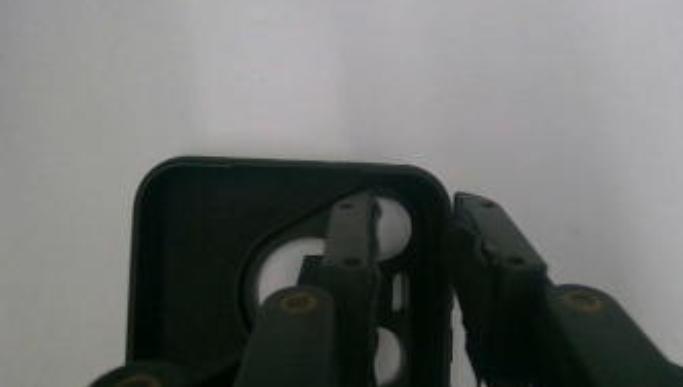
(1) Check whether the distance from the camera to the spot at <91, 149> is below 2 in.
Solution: No.
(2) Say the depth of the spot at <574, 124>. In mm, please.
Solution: Roughly 131 mm.
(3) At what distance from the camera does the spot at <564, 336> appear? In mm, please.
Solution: Roughly 60 mm.
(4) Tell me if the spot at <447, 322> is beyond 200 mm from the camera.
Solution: No.
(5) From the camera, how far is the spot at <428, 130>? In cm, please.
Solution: Roughly 13.0 cm.
